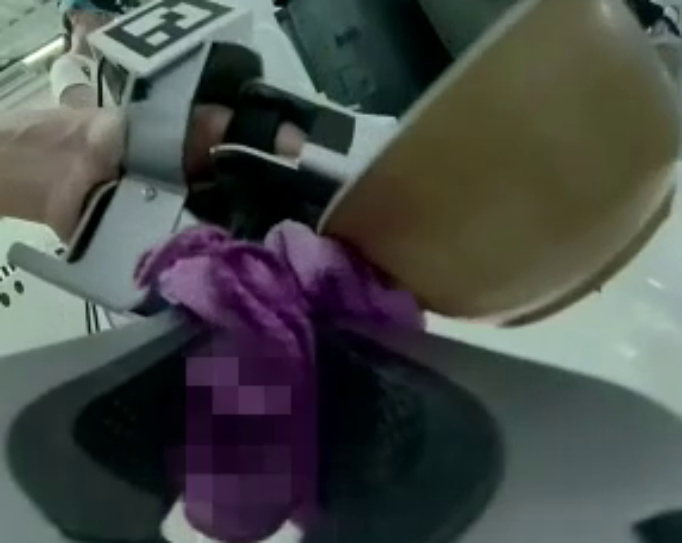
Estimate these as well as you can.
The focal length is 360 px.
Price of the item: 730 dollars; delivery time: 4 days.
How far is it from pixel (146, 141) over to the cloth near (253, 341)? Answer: 82 mm
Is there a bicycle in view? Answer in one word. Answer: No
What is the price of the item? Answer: The item's price is 730 dollars.
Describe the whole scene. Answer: A gripper seen from its own camera is close to a bunched-up purple cloth, part of which is pixelated. A large, smooth brown object with a curved edge is on the right, and another gripper-like device with a black-and-white square marker on top is at the upper left, next to someone's hand or arm. The background is pale with some dark shapes near the top.
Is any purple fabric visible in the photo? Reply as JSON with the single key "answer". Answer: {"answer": "yes"}
